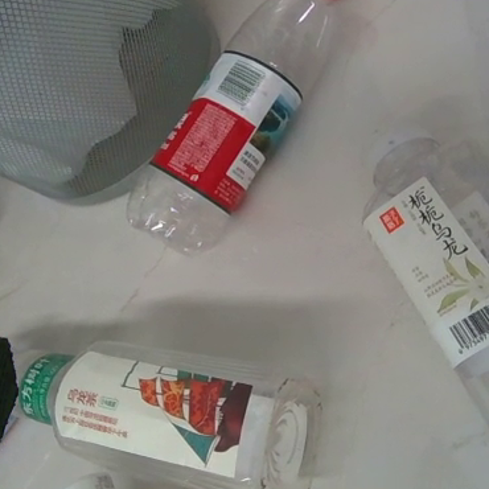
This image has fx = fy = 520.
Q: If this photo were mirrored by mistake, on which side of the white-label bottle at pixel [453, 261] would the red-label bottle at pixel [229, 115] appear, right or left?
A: right
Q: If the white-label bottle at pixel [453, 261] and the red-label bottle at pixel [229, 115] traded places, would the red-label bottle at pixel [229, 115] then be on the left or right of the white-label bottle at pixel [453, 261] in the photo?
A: right
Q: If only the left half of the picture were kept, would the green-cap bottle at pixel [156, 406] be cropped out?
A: no
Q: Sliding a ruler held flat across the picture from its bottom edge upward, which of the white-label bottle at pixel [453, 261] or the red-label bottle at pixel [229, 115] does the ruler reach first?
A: the white-label bottle
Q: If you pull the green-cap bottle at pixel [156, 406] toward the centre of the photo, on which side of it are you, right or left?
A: right
